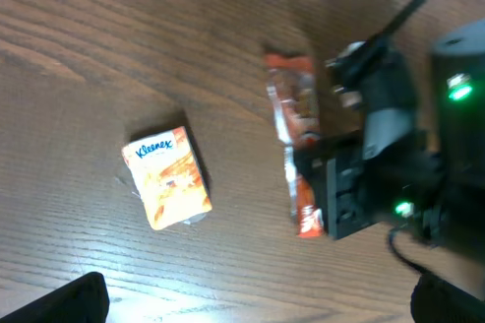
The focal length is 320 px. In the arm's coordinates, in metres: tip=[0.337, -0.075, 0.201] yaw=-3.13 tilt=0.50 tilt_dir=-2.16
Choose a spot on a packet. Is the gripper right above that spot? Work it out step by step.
Packet: at (159, 158)
Spot straight below the gripper: (194, 209)
Gap right in the image ≈ -0.028 m
Gap up in the image ≈ 0.041 m
Image right, in the arm's axes = (cos(yaw), sin(yaw)) = (cos(-3.13), sin(-3.13)) = (-1.000, -0.012)
Image up, in the arm's axes = (-sin(yaw), cos(yaw)) = (0.012, -1.000)
Move = gap right × image right + gap up × image up = -0.028 × (-1.000, -0.012) + 0.041 × (0.012, -1.000) = (0.028, -0.041) m
Goal = tip + move = (0.337, -0.075) + (0.028, -0.041) = (0.365, -0.116) m
Distance to move = √(0.028² + (-0.041)²) = 0.050 m
Lined up (within 0.02 m)? 0.050 ≥ 0.02, so no
